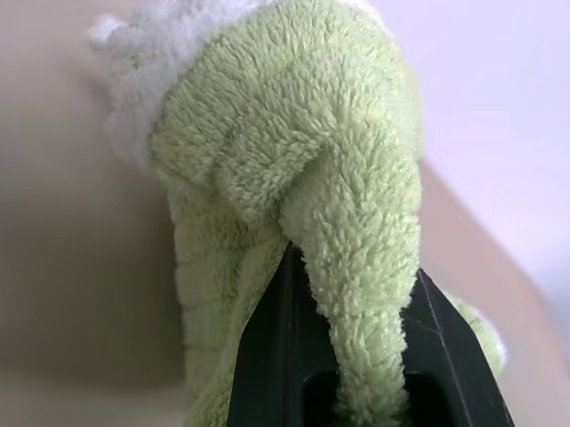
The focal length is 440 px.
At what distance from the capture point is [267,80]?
76 millimetres

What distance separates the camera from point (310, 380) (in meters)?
0.057

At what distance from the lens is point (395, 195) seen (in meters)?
0.063

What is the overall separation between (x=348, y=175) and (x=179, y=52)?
0.044m

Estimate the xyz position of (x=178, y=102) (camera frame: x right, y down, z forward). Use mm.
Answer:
(-20, -21, 82)

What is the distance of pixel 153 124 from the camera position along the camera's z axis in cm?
8.6

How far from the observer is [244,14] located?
0.276 feet

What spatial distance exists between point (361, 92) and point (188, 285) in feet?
0.273

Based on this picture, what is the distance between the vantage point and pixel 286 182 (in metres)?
0.075

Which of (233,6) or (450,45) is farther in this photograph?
(450,45)

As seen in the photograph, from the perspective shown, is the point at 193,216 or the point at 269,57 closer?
the point at 269,57

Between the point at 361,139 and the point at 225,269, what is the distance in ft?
0.189

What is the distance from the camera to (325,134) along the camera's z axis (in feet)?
0.224

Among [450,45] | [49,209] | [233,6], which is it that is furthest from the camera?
[450,45]

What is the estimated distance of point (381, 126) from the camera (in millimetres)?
68

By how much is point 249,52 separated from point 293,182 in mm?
26

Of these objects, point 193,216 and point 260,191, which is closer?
point 260,191

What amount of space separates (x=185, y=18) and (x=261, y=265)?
53 mm

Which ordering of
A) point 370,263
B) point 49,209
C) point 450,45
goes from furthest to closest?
point 450,45 > point 49,209 > point 370,263

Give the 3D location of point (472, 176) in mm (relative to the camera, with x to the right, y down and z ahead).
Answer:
(250, -50, 567)

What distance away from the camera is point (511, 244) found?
2.203 feet

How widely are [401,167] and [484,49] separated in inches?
17.70

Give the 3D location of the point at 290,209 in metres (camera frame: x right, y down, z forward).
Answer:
(0.001, -0.001, 0.074)
